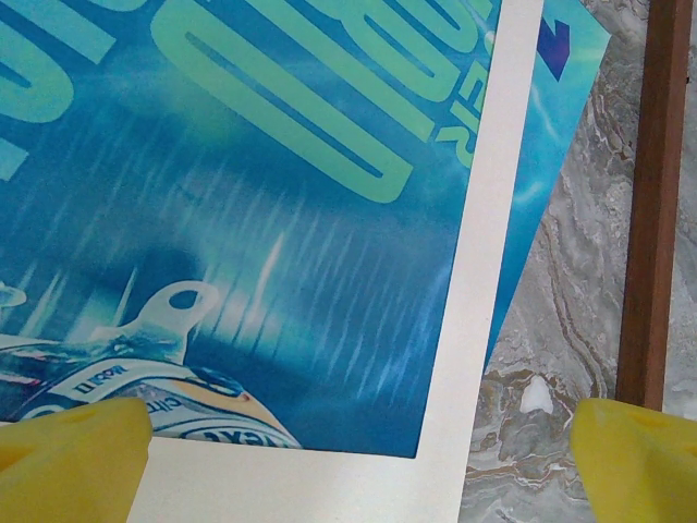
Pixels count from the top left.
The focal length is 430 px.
Now find how far point column 187, row 450 is from point column 52, row 81. Use cm.
Answer: 11.9
Now find how far point column 506, row 473 is from point column 521, row 85. Use cm.
Answer: 18.0
Now find how far point column 596, row 241 is from point column 375, row 178. Use cm.
Answer: 13.4
camera to point column 187, row 450 distance pls
Use cm.
Answer: 13.5
nearer the camera? point column 375, row 178 or point column 521, row 85
Answer: point column 375, row 178
How far is point column 52, row 81 from me, looking through this camera? Use cm.
Answer: 12.3
the depth at point column 236, row 496? Use cm.
Answer: 14.1
